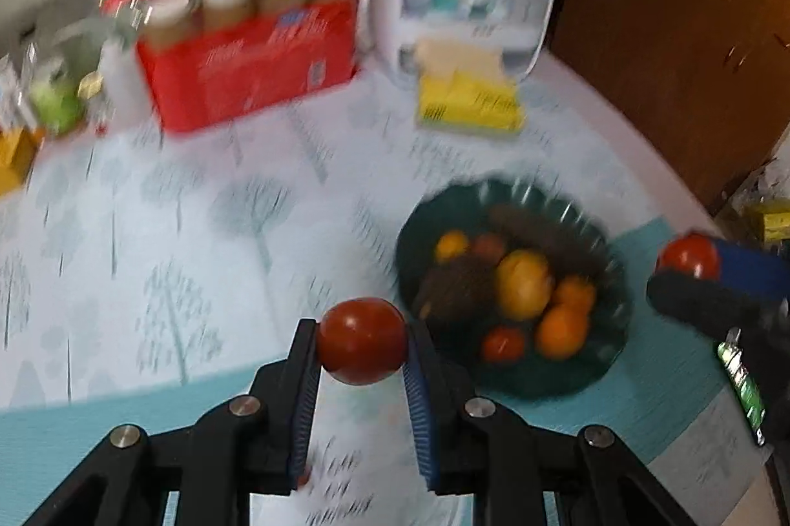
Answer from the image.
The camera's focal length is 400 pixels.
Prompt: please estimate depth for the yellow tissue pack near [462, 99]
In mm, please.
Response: About 443 mm from the camera.

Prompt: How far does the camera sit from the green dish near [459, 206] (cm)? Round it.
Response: It's 39 cm away.

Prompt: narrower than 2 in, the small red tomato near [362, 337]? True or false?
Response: true

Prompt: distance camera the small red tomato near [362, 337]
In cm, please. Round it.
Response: Somewhere near 10 cm.

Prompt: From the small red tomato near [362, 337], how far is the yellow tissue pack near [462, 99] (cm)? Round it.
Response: I'd say 41 cm.

